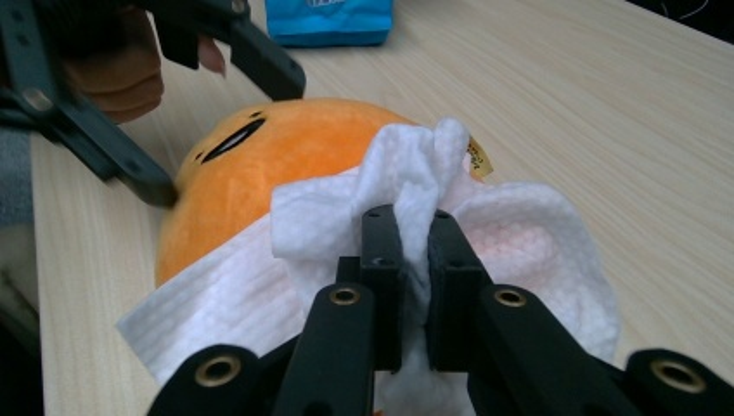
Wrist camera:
Q1. What's the camera depth reading for the spot at pixel (224, 337), in centimetres? Format: JSON
A1. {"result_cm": 9.2}

Q2. Does the camera see the spot at pixel (238, 283) at a greater distance than the crumpled white wet wipe near (528, 234)? Format: JSON
A2. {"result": false}

Q3. Looking at this photo, what's the depth of the plush near (277, 156), in centimetres? Format: JSON
A3. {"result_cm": 10.7}

Q4. Distance between the crumpled white wet wipe near (528, 234) and the spot at pixel (68, 181) please
In centimetres, please. Format: JSON
A4. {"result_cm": 26.9}

